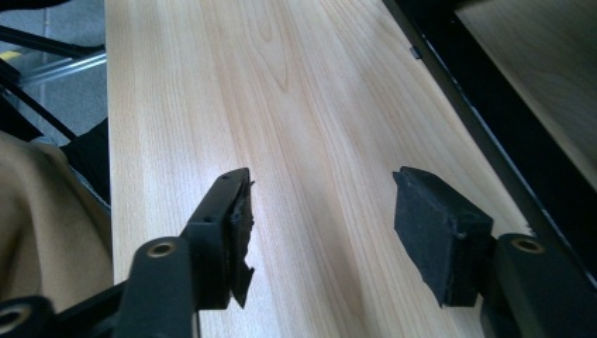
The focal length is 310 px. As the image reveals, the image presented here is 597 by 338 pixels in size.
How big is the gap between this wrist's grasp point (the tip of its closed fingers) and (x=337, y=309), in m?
0.07

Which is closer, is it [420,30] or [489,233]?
[489,233]

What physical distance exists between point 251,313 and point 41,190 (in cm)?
15.8

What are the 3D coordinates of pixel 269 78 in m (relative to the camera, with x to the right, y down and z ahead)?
(-0.020, -0.063, 0.211)

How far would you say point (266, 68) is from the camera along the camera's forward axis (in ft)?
0.71

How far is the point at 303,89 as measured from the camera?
0.20 meters

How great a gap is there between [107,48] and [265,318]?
0.24m

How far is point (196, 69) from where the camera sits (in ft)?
0.73

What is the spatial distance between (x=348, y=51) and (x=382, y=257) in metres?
0.14

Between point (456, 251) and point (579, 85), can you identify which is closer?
point (456, 251)

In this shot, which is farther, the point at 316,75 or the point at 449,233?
the point at 316,75

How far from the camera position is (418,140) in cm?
17.8

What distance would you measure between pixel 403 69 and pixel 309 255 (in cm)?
13.3

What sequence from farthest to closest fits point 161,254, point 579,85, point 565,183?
point 579,85 → point 565,183 → point 161,254

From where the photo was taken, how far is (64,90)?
115.5 centimetres

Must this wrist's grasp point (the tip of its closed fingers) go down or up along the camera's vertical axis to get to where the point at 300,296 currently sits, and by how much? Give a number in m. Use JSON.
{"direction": "down", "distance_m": 0.057}

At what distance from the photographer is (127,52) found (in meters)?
0.24

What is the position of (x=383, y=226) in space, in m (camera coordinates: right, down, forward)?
(0.045, 0.030, 0.161)

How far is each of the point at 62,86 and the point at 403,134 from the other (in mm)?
1409

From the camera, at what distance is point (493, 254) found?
0.227 ft

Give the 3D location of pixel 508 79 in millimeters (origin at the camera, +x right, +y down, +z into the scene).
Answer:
(129, -55, 186)

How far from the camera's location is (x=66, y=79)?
1175mm

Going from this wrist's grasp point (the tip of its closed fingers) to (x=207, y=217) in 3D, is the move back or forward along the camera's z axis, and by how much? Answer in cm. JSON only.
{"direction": "back", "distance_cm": 4.0}

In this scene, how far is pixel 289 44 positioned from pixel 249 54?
3.0 centimetres

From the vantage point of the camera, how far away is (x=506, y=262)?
6.3cm

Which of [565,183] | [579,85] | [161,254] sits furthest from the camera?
[579,85]

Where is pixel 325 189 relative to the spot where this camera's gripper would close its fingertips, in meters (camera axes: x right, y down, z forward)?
(0.007, 0.005, 0.061)
